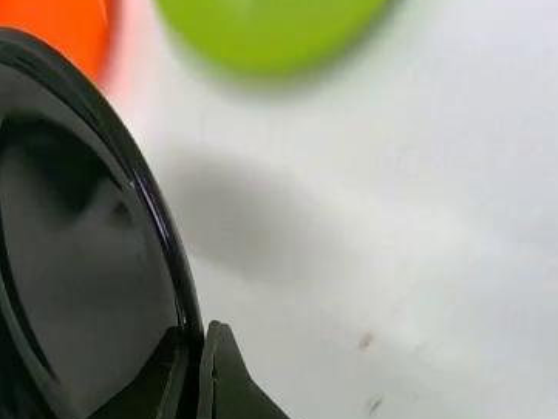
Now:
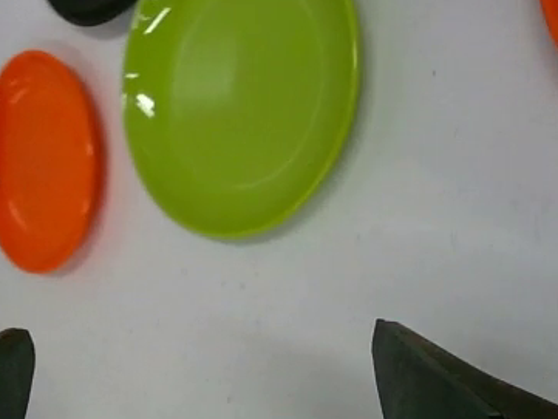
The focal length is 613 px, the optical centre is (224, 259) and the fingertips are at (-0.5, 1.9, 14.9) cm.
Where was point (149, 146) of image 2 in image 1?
out of view
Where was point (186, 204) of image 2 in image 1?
[202, 25]
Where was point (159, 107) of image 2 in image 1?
out of view
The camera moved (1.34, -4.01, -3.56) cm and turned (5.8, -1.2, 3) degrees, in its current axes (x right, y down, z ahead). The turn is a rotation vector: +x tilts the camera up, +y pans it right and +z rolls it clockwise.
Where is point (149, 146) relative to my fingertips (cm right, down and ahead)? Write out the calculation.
Match in image 1: out of view, so can't triangulate
Depth ≈ 34.2 cm
Right of the camera = (x - centre x) * depth / focal length = (149 - 224) * 34.2 / 613 = -4.2 cm
Down from the camera = (y - centre y) * depth / focal length = (146 - 259) * 34.2 / 613 = -6.3 cm
From the fingertips = (right, down, depth) - fingertips = (-4.2, -6.3, 34.2) - (-0.5, 1.9, 14.9) = (-3.7, -8.2, 19.3) cm
Between the fingers? no
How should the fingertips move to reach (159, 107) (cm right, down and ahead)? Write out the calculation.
Match in image 1: out of view, so can't triangulate
Depth ≈ 34.0 cm
Right of the camera = (x - centre x) * depth / focal length = (159 - 224) * 34.0 / 613 = -3.6 cm
Down from the camera = (y - centre y) * depth / focal length = (107 - 259) * 34.0 / 613 = -8.4 cm
From the fingertips = (right, down, depth) - fingertips = (-3.6, -8.4, 34.0) - (-0.5, 1.9, 14.9) = (-3.1, -10.3, 19.1) cm
Between the fingers? no
